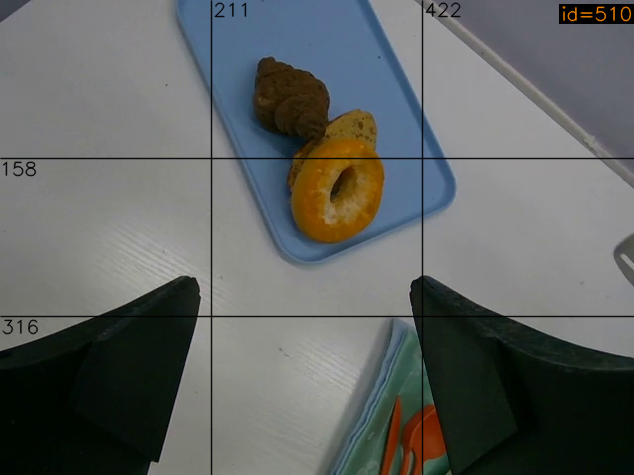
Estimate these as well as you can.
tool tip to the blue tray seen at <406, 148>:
320 mm
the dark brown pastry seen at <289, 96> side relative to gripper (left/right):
Left
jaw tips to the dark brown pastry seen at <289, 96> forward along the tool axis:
229 mm
